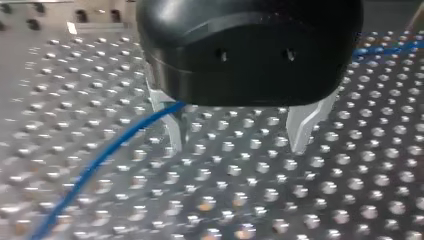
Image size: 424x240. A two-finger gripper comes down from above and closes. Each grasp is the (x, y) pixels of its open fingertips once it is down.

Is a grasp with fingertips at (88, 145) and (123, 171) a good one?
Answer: Yes

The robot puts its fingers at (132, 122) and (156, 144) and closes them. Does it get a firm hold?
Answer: Yes

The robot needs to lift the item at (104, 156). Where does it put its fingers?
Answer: [[125, 126], [150, 148]]

